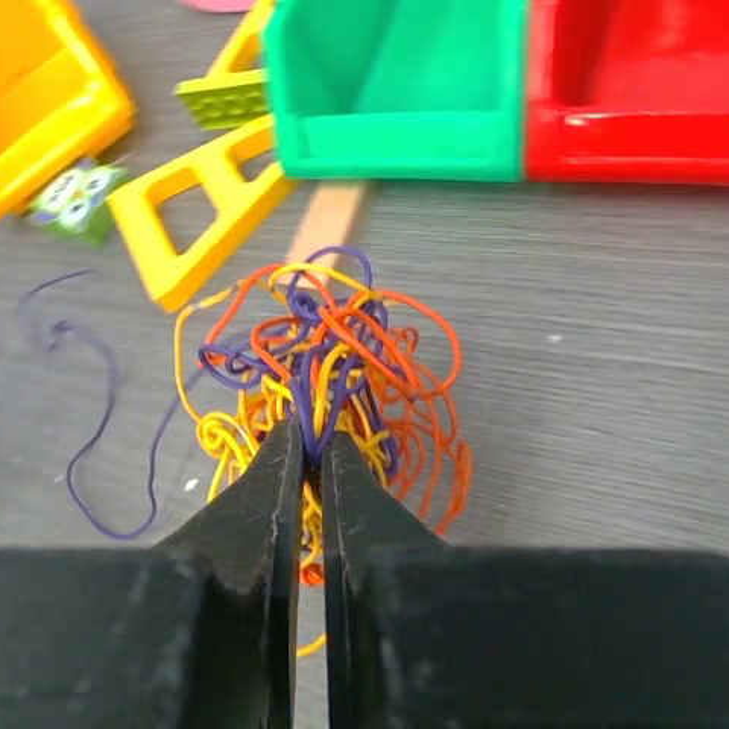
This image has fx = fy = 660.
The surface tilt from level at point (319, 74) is 87 deg.
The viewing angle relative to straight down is 31 deg.
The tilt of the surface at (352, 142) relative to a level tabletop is 49 deg.
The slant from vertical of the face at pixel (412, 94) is 89 deg.
